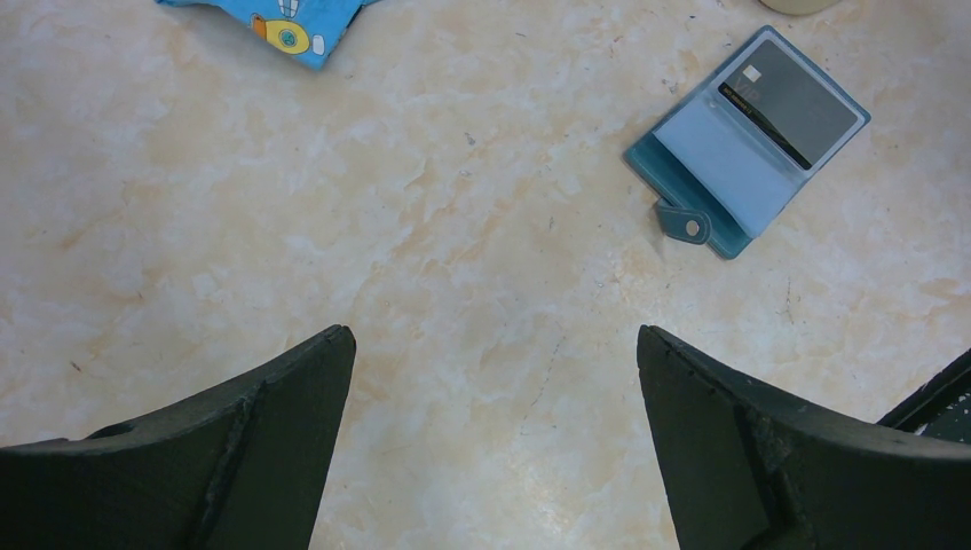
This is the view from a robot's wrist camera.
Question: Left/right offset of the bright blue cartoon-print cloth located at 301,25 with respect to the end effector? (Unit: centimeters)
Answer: left by 12.8 cm

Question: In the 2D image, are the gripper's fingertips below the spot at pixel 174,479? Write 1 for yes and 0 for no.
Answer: 0

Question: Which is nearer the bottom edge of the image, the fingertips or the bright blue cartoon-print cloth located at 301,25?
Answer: the fingertips

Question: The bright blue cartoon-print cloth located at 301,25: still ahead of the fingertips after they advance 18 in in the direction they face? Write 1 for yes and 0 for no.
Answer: 0

